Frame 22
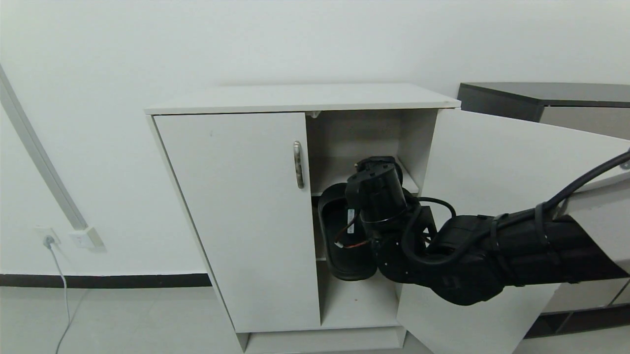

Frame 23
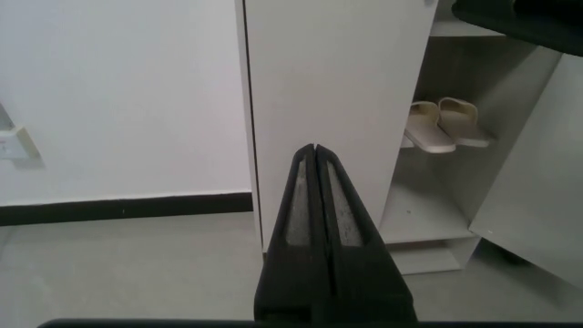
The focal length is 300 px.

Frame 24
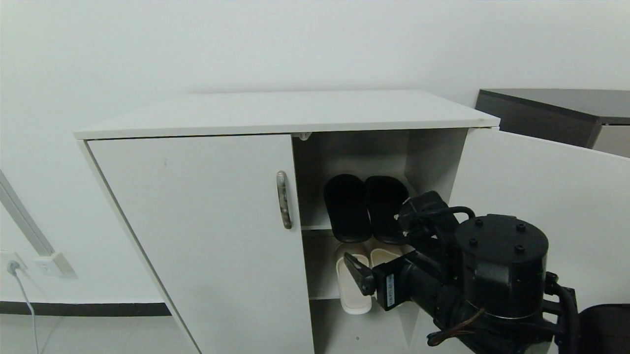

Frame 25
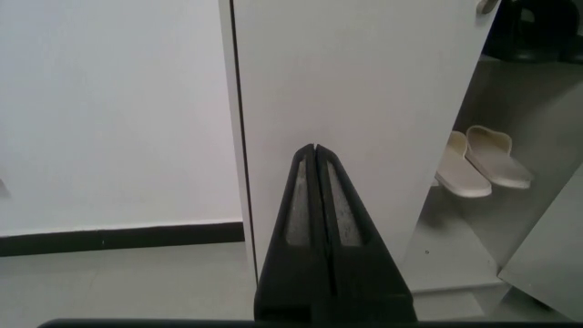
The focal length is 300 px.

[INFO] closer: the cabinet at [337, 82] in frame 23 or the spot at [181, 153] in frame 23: the cabinet at [337, 82] in frame 23
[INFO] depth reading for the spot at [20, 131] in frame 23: 610 mm
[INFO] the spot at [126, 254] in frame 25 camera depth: 676 mm
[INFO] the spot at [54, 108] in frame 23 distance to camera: 598 mm
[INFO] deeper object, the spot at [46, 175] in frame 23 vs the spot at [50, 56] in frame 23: the spot at [46, 175] in frame 23
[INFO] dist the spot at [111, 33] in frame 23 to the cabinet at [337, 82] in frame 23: 431 mm
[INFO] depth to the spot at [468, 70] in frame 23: 599 mm
